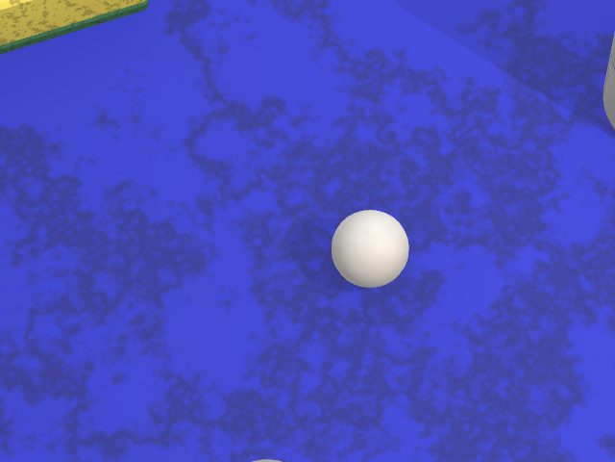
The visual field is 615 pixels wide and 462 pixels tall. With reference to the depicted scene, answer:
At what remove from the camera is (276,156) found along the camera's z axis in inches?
42.07

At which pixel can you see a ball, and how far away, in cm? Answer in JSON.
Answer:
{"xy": [370, 248], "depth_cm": 101.5}

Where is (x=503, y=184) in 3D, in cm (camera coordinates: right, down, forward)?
(8.2, -2.0, 106.2)

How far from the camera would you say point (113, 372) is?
3.363 feet

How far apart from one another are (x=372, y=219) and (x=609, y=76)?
0.394 feet

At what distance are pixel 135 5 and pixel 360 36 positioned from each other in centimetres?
9.9

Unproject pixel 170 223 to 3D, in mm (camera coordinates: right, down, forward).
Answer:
(-57, -3, 1055)

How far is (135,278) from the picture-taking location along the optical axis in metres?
1.044

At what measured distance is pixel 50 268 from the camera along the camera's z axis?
104.6cm

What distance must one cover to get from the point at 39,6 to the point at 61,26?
22mm

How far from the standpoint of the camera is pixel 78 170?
106.6cm

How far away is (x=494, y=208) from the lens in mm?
1057

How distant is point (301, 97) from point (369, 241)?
0.094 meters

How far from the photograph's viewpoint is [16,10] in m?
1.065

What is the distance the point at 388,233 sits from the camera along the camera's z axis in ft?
3.341

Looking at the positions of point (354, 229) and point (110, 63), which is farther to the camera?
point (110, 63)

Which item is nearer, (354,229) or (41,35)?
(354,229)
